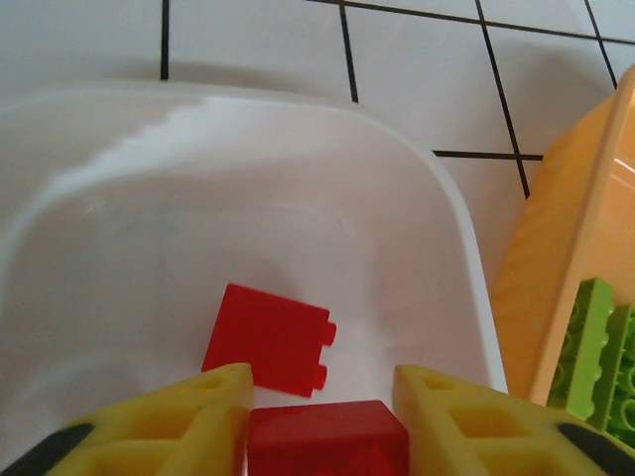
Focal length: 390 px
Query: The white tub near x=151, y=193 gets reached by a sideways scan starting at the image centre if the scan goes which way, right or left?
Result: left
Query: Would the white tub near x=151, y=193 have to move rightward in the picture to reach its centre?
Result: yes
